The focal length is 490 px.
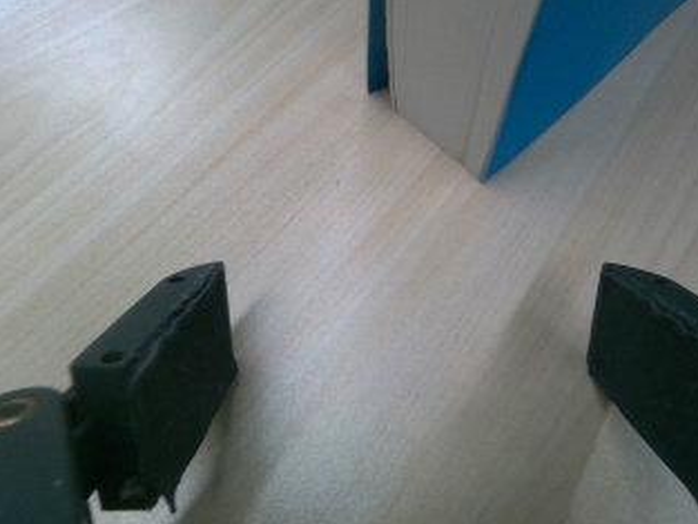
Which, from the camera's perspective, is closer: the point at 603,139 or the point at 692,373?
the point at 692,373

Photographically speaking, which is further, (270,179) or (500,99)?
(270,179)

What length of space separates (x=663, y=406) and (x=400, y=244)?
0.224 ft

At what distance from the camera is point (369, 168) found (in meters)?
0.135

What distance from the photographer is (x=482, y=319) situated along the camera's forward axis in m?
0.114

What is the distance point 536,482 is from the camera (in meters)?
0.097

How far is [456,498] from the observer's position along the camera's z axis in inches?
3.77

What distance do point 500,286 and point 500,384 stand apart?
2.4 centimetres

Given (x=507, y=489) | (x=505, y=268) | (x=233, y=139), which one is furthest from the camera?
(x=233, y=139)

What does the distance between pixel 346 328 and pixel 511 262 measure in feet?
0.148

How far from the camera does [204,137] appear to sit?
14.2 cm

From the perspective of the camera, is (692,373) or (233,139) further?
(233,139)

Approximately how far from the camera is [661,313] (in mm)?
70

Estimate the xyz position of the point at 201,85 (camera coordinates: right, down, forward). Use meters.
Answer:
(-0.046, -0.055, 0.151)

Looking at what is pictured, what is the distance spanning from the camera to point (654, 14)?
14.7cm

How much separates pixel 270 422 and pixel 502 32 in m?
0.094

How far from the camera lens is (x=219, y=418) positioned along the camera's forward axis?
0.105 metres

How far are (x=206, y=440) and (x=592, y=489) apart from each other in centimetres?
8.0

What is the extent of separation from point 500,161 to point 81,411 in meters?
0.112

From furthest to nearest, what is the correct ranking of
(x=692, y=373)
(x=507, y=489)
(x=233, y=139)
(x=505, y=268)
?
(x=233, y=139) → (x=505, y=268) → (x=507, y=489) → (x=692, y=373)

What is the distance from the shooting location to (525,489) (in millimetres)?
96

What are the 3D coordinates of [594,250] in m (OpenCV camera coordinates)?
(0.063, -0.003, 0.122)

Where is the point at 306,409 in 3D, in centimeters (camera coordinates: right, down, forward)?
(-0.9, 3.2, 10.5)
